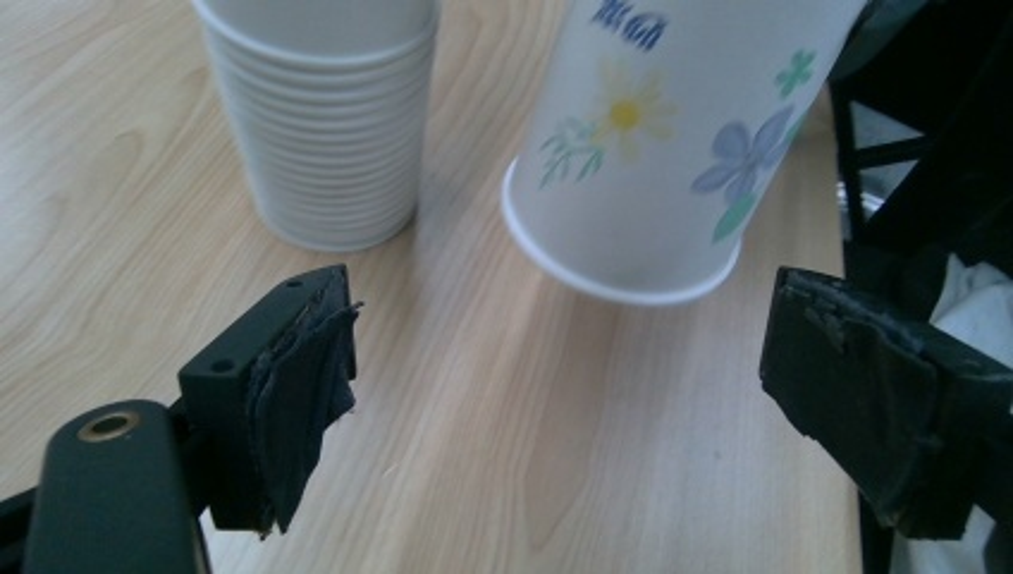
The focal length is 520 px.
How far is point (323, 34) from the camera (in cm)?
13.8
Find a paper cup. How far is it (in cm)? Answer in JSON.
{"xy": [684, 80], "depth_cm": 9.3}
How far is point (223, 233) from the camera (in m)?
0.215
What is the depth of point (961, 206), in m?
0.372
